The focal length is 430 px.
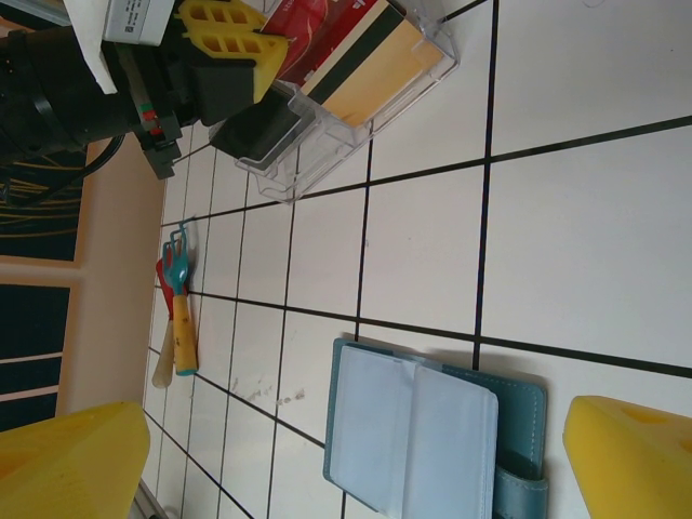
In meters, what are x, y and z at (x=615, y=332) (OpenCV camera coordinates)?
(0.116, 0.029, 0.182)

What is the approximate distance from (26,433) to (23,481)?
0.058ft

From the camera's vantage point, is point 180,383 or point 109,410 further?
point 180,383

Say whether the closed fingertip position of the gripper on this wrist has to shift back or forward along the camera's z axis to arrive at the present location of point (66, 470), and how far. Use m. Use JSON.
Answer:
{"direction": "back", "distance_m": 0.025}

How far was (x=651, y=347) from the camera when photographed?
172mm

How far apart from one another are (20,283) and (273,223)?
1.591 ft

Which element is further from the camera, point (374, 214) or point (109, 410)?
point (374, 214)

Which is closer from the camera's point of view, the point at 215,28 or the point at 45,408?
the point at 215,28

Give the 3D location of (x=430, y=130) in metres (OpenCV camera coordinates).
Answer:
(0.055, -0.086, 0.273)

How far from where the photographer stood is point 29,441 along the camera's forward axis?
0.236 ft

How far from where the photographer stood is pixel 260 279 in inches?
16.84

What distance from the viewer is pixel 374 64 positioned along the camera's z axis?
26.7cm

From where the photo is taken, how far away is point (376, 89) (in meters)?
0.28

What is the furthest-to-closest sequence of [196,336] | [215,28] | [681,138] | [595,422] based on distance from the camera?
[196,336] → [215,28] → [681,138] → [595,422]

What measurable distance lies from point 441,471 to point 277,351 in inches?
8.02

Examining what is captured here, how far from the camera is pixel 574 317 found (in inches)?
7.72

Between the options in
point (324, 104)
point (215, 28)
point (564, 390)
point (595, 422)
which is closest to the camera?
point (595, 422)

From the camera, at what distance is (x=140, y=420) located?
9.0 centimetres

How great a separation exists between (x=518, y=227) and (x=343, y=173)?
157 millimetres

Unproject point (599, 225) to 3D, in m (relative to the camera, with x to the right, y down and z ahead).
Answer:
(0.115, -0.017, 0.191)

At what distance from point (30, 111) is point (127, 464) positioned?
20.3 centimetres

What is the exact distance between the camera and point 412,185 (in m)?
0.28

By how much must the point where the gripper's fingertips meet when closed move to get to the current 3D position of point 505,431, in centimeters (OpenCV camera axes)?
(7.6, 4.8, 11.5)

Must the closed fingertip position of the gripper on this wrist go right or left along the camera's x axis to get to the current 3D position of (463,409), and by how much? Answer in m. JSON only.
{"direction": "right", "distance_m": 0.057}

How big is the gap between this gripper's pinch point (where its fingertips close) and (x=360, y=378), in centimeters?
19.8

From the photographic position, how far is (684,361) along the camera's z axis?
0.16 meters

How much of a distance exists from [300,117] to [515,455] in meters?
0.25
